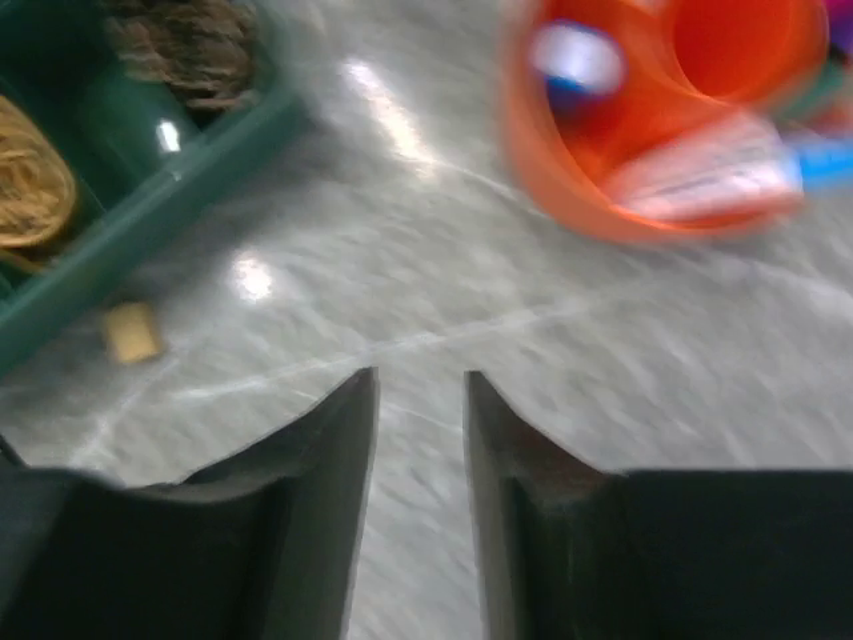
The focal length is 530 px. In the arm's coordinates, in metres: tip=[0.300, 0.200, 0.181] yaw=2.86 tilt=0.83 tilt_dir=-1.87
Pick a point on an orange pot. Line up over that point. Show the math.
Orange pot: pixel (673, 92)
Where the gripper would land: (425, 336)
Error right in the picture: about 0.097 m
Error up in the picture: about 0.103 m
Picture right, in the arm's axes = (cos(yaw), sin(yaw)) = (cos(2.86), sin(2.86)) = (-0.961, 0.278)
Picture up, in the arm's axes = (-sin(yaw), cos(yaw)) = (-0.278, -0.961)
Move = error right * picture right + error up * picture up = 0.097 * (-0.961, 0.278) + 0.103 * (-0.278, -0.961) = (-0.122, -0.072) m
New position = tip + move = (0.300, 0.200) + (-0.122, -0.072) = (0.178, 0.128) m
Length of the move = sqrt((-0.122)^2 + (-0.072)^2) = 0.142 m
Lined up to begin with (within 0.02 m)? 0.142 >= 0.02, so no
